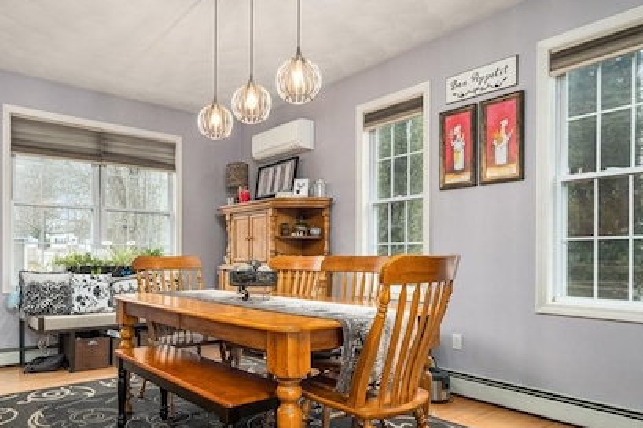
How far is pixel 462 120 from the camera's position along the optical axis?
3.85 m

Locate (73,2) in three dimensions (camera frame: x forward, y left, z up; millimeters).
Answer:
(3257, 1767, 1487)

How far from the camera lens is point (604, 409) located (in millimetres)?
2949

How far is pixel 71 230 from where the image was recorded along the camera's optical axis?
465 centimetres

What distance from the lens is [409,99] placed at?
14.0 feet

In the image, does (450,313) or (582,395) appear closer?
(582,395)

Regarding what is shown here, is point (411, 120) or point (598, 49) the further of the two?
point (411, 120)

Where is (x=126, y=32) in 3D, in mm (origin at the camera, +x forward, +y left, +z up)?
(3728, 1579, 1448)

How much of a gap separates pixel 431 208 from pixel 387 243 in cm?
60

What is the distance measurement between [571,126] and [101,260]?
435 centimetres

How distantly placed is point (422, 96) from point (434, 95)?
133mm

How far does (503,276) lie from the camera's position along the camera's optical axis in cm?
354

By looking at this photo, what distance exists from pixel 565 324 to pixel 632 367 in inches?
16.5

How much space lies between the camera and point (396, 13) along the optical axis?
12.1 feet

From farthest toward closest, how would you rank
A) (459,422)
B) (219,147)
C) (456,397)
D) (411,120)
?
(219,147)
(411,120)
(456,397)
(459,422)

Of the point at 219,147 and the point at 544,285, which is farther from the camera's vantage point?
the point at 219,147

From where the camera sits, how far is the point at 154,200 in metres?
5.33

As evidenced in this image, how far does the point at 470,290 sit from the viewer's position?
12.2ft

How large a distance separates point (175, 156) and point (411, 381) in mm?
4405

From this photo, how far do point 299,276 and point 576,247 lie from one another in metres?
1.86

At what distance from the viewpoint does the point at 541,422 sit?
10.2ft

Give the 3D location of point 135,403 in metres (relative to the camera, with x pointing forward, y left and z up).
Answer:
(3.00, 1.30, -1.33)

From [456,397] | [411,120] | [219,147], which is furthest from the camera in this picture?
[219,147]
